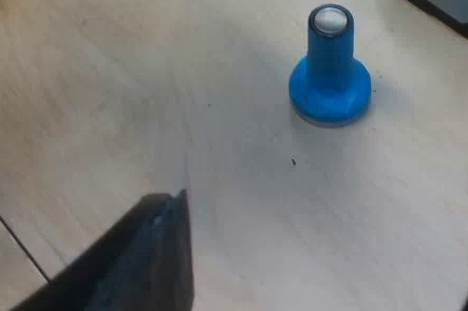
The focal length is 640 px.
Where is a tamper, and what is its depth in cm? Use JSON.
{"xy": [330, 76], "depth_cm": 36.7}
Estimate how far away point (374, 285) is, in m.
0.34
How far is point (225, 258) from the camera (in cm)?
34.3
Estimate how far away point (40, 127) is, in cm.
38.8
